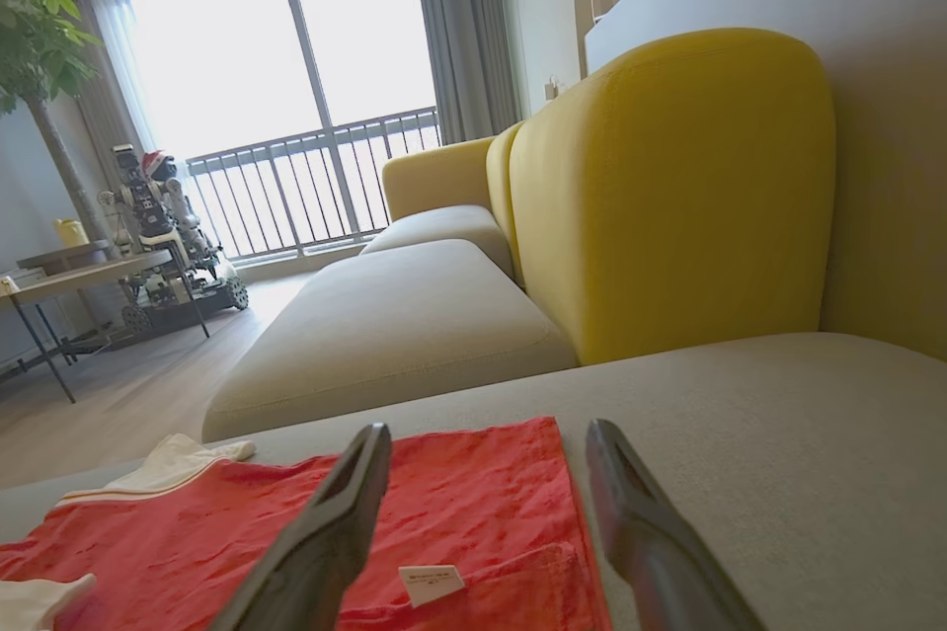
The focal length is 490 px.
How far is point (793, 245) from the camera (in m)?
0.534
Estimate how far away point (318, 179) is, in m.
3.236
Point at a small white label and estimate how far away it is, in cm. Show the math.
Pixel: (434, 581)
Endpoints: (406, 588), (455, 568)
Apparent span = sqrt((455 - 406)^2 + (588 - 568)^2) = 53 px
Real span: about 2.7 cm
Distance from the camera = focal length * real span / apparent span = 490 * 2.7 / 53 = 25.0 cm
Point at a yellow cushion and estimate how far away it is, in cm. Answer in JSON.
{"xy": [674, 159], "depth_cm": 52.4}
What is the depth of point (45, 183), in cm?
252.5
